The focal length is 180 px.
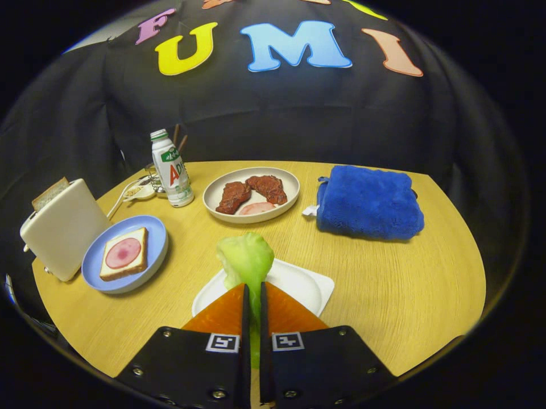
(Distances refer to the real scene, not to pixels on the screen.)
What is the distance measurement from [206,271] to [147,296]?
110 millimetres

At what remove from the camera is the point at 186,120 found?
0.582 metres

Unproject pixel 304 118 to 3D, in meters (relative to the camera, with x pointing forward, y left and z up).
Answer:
(0.516, -0.106, 0.313)

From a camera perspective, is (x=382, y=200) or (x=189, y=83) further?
(x=189, y=83)

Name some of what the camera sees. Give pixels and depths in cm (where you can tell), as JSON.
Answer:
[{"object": "blue plate", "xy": [154, 250]}, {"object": "folded blue towel", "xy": [368, 202], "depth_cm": 24.9}, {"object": "white tray", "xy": [305, 284]}, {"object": "white bottle", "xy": [171, 170], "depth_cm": 34.1}, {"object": "wooden table", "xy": [399, 295]}, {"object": "cream toaster", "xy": [61, 233]}]

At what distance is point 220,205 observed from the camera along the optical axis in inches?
13.63

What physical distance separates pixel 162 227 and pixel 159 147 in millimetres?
191

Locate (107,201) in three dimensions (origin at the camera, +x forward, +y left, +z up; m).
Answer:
(0.464, 0.605, 0.015)

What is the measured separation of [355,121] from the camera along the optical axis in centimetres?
47.7

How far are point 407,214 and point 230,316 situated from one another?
0.913ft

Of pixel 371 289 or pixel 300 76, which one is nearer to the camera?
pixel 371 289

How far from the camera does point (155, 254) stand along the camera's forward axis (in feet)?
0.838

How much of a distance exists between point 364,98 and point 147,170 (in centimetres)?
68.1

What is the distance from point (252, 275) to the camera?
141mm

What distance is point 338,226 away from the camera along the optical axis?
263 millimetres

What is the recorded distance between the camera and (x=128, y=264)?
215 millimetres

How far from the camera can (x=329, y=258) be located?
0.237 metres

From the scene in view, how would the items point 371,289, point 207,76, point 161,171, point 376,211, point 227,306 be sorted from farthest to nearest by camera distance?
1. point 207,76
2. point 161,171
3. point 376,211
4. point 371,289
5. point 227,306
